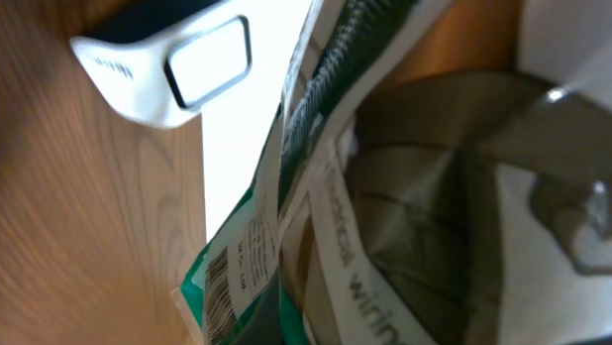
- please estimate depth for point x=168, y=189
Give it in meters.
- 0.454 m
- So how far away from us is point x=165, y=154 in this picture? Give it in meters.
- 0.407 m
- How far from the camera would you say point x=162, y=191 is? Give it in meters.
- 0.438 m
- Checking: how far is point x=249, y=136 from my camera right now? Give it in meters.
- 0.433 m
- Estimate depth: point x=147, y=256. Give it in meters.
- 0.475 m
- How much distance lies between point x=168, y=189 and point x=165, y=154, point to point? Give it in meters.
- 0.069 m
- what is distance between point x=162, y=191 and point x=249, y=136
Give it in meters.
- 0.141 m
